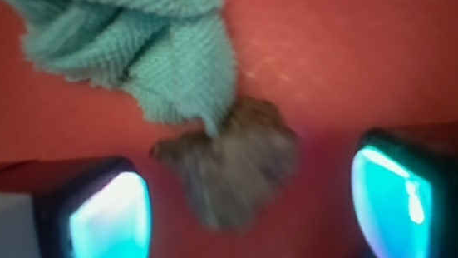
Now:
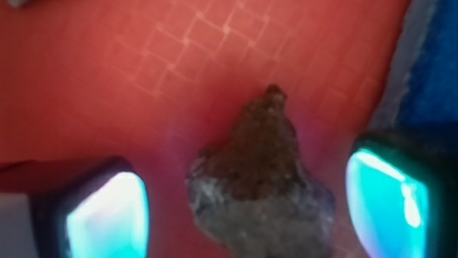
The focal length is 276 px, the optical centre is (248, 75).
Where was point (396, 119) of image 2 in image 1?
on the gripper
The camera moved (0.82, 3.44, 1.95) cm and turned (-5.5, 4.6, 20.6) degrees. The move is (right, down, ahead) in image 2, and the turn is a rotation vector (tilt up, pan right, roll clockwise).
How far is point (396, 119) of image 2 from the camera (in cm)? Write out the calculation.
Match in image 1: it moves with the camera, so can't triangulate
Depth ≈ 6.2 cm
